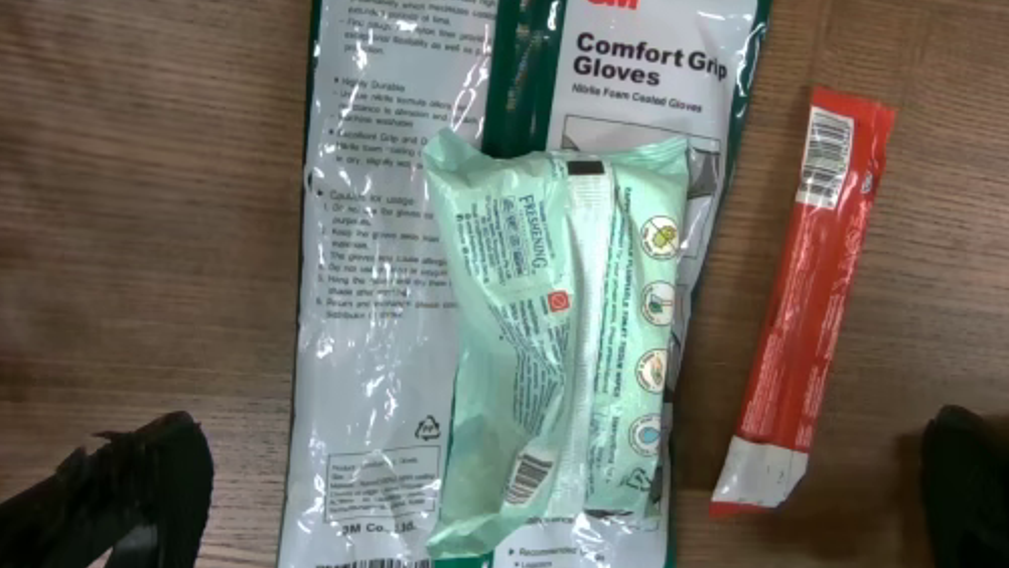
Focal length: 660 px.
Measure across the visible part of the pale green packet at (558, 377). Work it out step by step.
Physical size ≈ 10.9 cm
Edges: (556, 154), (560, 517)
Size in the image = sqrt((560 - 556)^2 + (517 - 154)^2) = 363 px
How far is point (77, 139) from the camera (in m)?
0.198
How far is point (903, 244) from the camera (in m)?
0.236
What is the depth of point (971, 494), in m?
0.082
